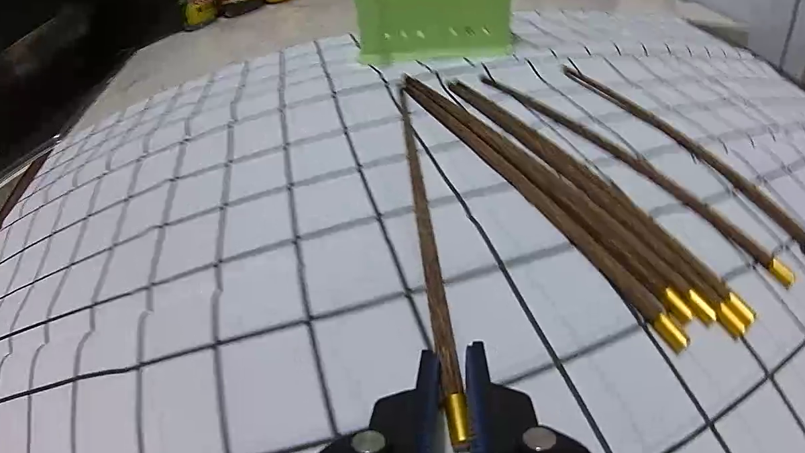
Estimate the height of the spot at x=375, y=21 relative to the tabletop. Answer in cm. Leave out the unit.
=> 3.8
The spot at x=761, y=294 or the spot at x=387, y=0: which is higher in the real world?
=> spot at x=387, y=0
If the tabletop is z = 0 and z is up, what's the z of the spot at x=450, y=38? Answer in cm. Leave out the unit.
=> 1.7
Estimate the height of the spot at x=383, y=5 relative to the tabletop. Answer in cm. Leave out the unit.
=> 5.3
